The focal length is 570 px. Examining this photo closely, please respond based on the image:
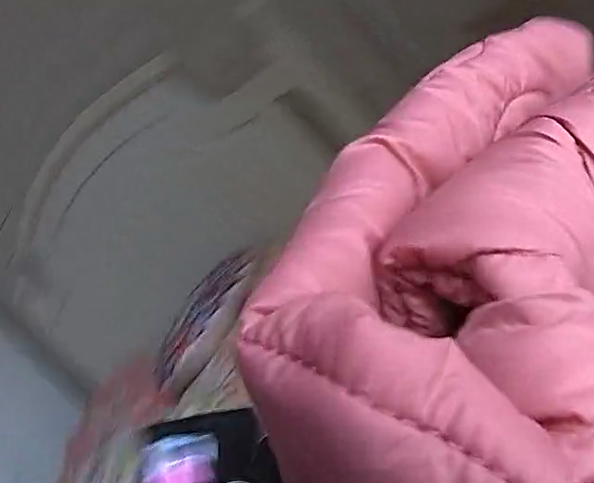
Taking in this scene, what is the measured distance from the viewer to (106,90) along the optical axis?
137.6 centimetres

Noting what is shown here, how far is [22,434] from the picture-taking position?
7.033 ft

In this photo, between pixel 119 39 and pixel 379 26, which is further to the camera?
pixel 119 39

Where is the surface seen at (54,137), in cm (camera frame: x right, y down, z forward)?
(-71.5, -29.5, 153.8)

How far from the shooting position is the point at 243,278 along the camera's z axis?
1.270 metres

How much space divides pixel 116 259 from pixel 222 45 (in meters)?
0.787

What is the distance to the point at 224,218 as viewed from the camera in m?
1.438

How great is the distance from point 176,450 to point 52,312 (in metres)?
1.966

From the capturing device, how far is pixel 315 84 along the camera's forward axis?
1134mm

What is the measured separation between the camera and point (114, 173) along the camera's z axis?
1.500 meters

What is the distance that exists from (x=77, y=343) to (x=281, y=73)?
144.6 cm

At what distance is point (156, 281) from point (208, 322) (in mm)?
557

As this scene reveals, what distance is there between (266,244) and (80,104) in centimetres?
63.8

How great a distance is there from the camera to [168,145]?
4.514 feet

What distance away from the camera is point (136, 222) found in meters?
1.572

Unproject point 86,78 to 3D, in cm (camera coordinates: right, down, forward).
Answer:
(-56.6, -41.3, 138.3)

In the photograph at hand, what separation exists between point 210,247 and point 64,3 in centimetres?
75.3

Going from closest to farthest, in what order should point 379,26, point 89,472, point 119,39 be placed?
point 89,472 → point 379,26 → point 119,39

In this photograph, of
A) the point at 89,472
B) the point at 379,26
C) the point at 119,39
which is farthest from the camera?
the point at 119,39

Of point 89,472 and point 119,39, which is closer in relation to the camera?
point 89,472

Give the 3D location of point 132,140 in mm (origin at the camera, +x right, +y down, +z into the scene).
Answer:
(-428, -252, 1408)

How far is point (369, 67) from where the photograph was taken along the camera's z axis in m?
1.115
